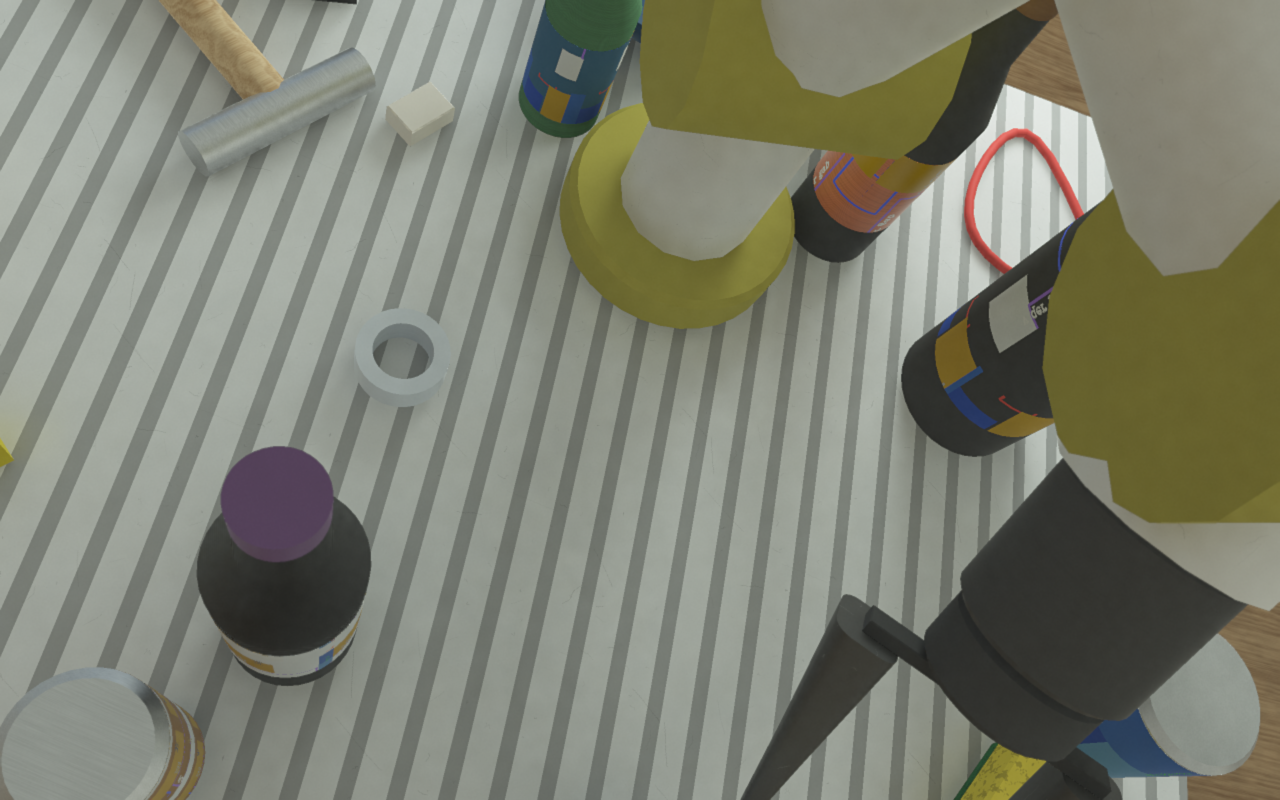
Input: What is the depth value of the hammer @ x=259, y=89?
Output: 56 cm
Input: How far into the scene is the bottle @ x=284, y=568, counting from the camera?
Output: 31 cm
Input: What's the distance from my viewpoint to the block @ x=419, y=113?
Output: 60 cm
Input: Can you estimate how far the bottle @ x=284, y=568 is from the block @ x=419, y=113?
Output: 36 cm
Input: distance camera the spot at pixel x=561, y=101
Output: 60 cm
